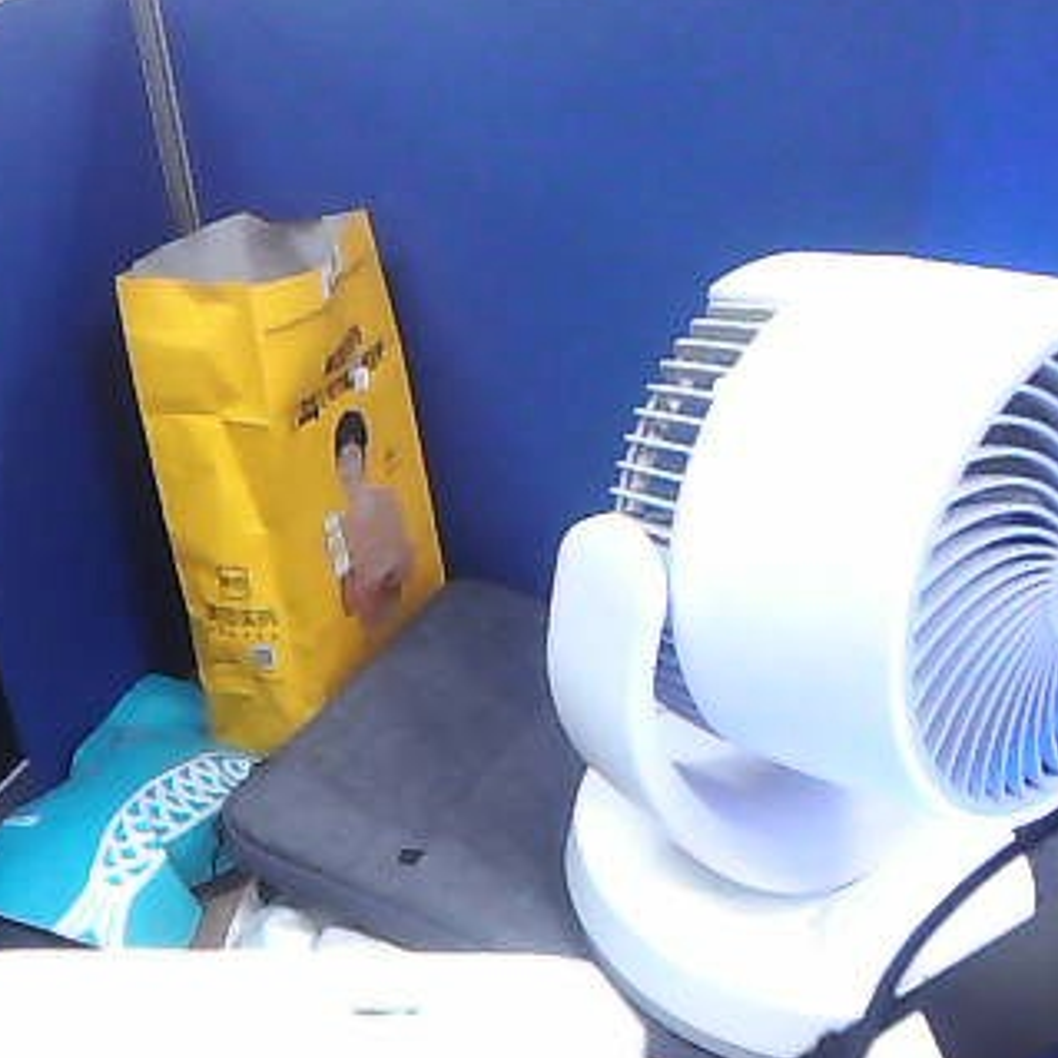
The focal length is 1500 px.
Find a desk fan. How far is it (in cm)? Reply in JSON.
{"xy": [880, 598], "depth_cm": 47.9}
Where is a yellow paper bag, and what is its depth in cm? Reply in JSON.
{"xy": [260, 326], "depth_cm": 74.3}
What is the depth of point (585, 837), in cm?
68.2
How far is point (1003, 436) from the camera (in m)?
0.480
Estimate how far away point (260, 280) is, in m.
0.791
